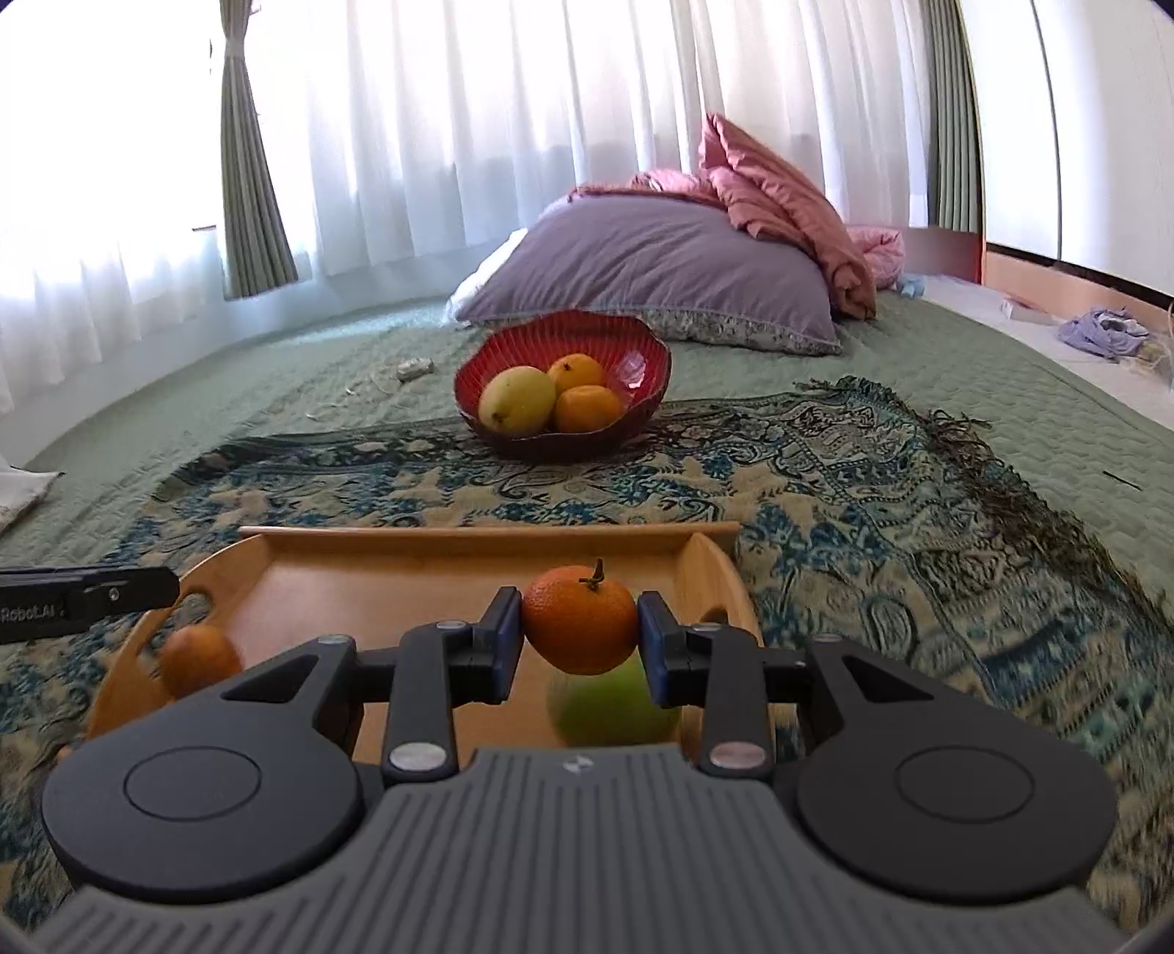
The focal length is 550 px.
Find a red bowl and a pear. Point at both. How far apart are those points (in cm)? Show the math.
Red bowl: pixel (637, 362), depth ≈ 55.6 cm
Pear: pixel (515, 405), depth ≈ 49.7 cm
Offset in the image plane ≈ 12.9 cm
Depth offset = 55.6 - 49.7 = 5.9 cm
Straight-line distance = sqrt(offset in the image plane^2 + depth offset^2) = sqrt(12.9^2 + 5.9^2) = 14.2 cm
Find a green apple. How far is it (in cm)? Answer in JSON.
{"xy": [593, 710], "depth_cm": 19.7}
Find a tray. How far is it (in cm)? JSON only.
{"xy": [283, 588], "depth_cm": 34.3}
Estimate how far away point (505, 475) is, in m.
0.48
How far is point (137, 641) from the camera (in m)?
0.25
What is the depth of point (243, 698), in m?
0.07
